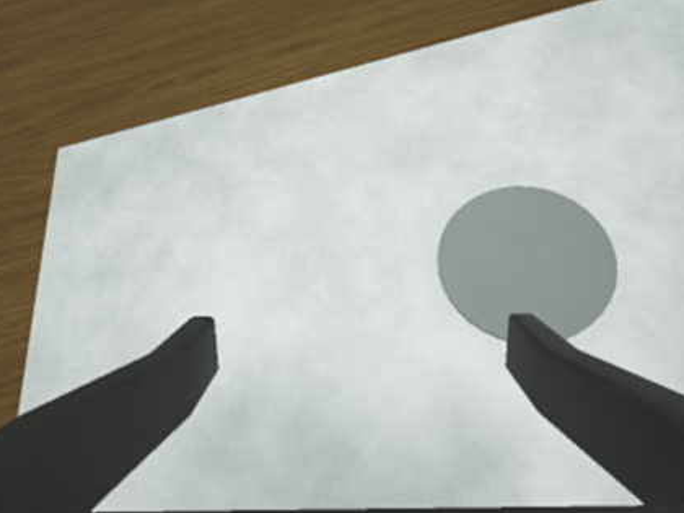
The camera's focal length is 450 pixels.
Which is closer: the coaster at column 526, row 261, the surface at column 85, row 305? The coaster at column 526, row 261, by the look of it.
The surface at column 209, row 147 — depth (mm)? Close to 340 millimeters.
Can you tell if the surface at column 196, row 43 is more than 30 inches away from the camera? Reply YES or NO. YES
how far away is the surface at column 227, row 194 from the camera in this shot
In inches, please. The depth is 12.5 inches.
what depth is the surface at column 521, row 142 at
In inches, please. Roughly 11.3 inches from the viewpoint.
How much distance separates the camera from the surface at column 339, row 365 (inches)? The surface at column 339, row 365 sits about 10.0 inches away.
